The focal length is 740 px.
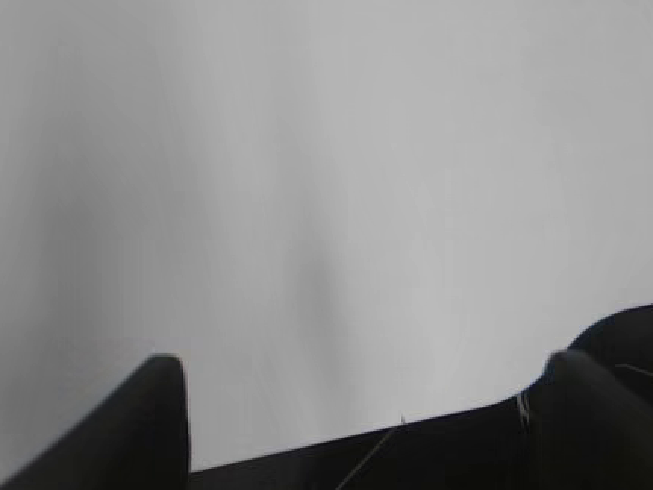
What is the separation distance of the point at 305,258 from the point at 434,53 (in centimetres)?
9.5

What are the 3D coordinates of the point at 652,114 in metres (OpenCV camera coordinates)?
(0.127, -0.051, 0.285)

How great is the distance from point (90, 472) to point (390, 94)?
221mm

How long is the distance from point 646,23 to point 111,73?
8.29 inches

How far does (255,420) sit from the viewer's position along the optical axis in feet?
0.919

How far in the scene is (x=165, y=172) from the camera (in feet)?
0.936

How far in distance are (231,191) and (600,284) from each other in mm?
144

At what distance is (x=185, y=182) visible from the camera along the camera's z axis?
0.935 feet

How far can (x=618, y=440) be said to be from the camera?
0.301 ft

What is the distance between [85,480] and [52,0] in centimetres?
25.0

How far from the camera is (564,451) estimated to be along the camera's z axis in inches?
4.34

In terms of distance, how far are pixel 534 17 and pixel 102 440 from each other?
0.251m

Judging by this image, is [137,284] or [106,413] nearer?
[106,413]

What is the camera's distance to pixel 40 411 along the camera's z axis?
0.935 feet

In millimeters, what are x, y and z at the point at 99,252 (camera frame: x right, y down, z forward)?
(-86, 3, 286)

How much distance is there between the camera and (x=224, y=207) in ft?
0.934

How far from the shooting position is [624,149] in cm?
28.4

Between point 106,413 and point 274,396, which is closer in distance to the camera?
point 106,413

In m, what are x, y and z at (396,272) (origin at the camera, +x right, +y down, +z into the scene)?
(0.026, 0.010, 0.280)

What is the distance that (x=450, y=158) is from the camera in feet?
0.928

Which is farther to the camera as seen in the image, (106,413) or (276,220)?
(276,220)
